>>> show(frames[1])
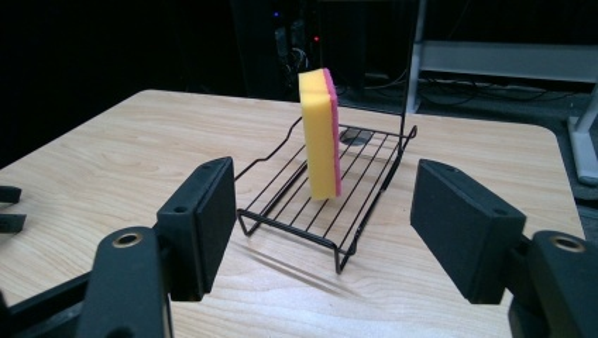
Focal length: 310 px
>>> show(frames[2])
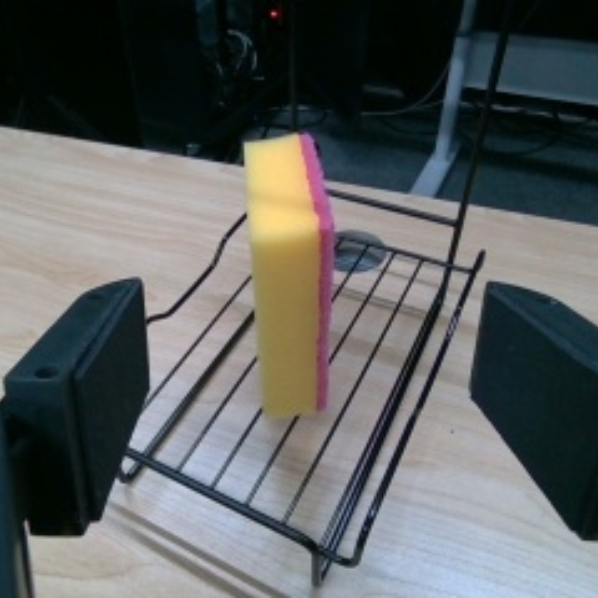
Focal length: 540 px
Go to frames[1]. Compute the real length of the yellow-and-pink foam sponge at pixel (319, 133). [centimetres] About 12.3 cm.
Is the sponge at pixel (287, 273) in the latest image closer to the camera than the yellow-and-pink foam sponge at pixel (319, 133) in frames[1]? Yes.
